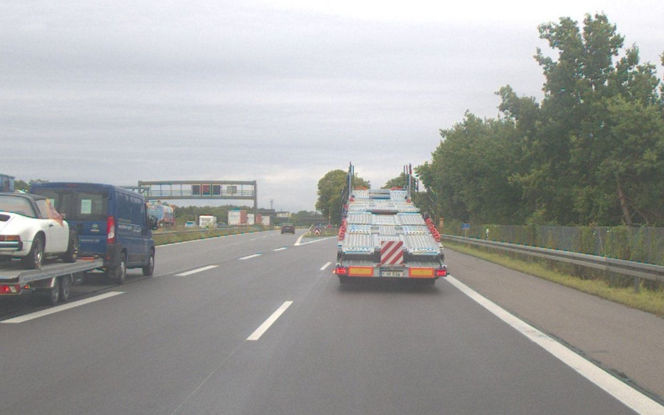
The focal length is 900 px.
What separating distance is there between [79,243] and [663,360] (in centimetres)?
1313

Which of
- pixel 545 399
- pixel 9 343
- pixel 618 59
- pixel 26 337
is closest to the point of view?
pixel 545 399

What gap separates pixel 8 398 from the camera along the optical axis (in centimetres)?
762

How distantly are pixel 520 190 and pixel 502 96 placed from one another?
20.2 m

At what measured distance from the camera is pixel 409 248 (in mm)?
20083

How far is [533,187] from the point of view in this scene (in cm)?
5655

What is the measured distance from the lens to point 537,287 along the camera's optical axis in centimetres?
2166

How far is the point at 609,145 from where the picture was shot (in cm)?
4198

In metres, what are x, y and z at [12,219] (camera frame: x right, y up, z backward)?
(-5.15, -0.19, -14.70)

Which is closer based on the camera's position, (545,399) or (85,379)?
(545,399)

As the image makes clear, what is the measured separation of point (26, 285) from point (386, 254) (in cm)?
768

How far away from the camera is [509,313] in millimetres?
15041

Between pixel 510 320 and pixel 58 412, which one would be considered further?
pixel 510 320

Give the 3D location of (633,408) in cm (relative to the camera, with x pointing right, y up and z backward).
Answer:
(255, -162, -747)

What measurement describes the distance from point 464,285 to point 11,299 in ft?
36.1

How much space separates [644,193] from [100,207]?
24.6 meters

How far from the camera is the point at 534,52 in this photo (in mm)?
44200

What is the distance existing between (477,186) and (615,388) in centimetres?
6879

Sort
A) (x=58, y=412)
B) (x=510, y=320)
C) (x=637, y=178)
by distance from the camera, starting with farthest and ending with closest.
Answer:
(x=637, y=178), (x=510, y=320), (x=58, y=412)

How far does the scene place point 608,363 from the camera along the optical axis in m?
9.66

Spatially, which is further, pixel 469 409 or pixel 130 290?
pixel 130 290

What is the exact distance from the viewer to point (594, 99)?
41091 millimetres

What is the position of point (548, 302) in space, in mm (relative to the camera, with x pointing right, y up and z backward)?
(4273, -1788, -17497)
